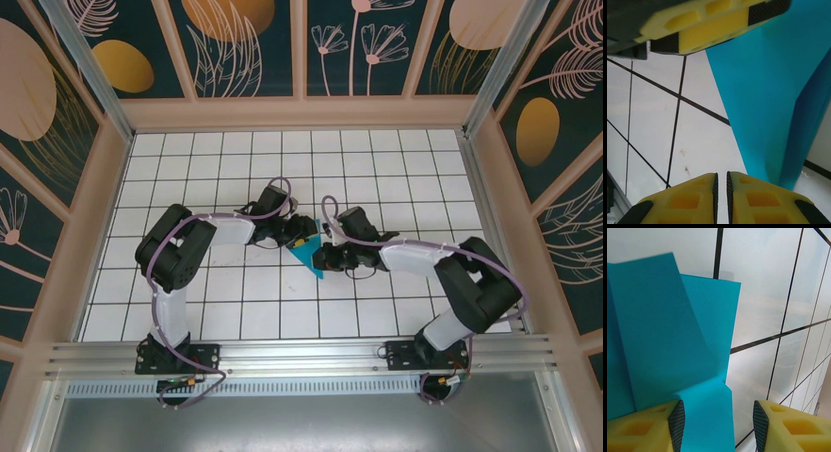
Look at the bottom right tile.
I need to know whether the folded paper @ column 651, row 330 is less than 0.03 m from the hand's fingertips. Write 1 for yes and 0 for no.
0

